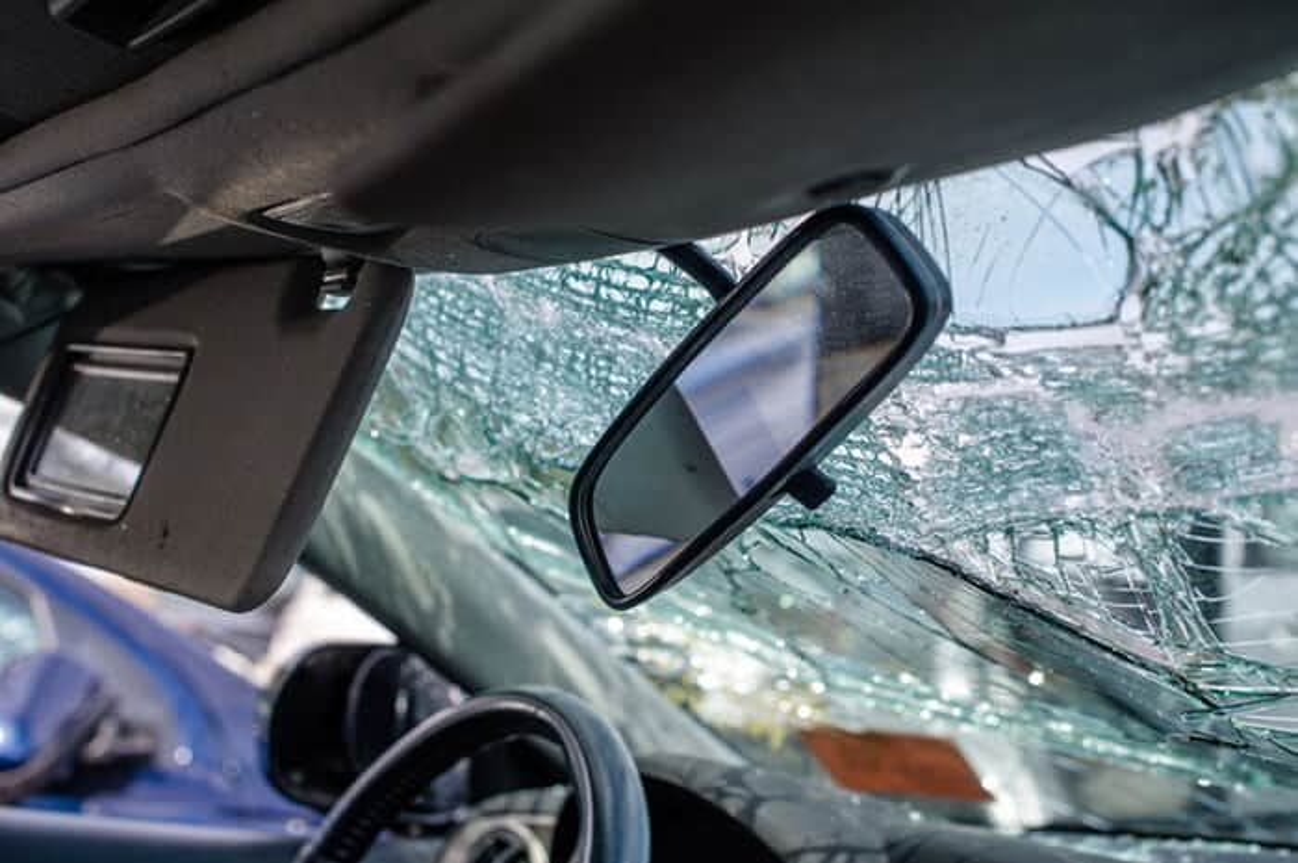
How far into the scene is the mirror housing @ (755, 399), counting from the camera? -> Relative to the camera, the mirror housing @ (755, 399) sits at a depth of 106.6 cm.
